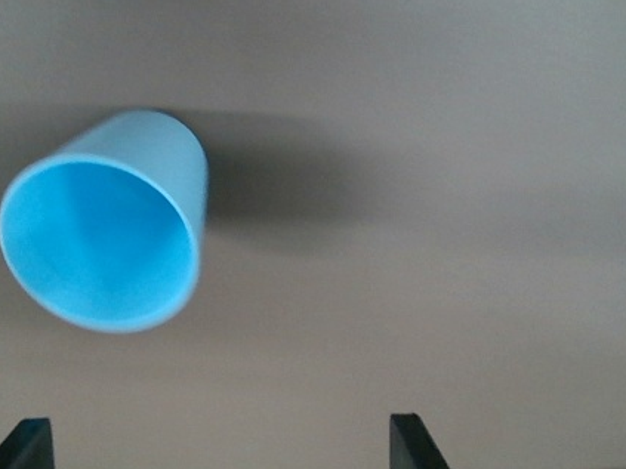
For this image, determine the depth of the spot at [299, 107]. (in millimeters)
About 266 mm.
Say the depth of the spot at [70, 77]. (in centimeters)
About 25.8 cm.
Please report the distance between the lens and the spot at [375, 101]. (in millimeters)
About 265 mm.
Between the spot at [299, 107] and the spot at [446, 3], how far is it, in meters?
About 0.077 m.
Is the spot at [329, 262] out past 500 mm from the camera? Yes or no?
No.
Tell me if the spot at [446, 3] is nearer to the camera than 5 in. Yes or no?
No.
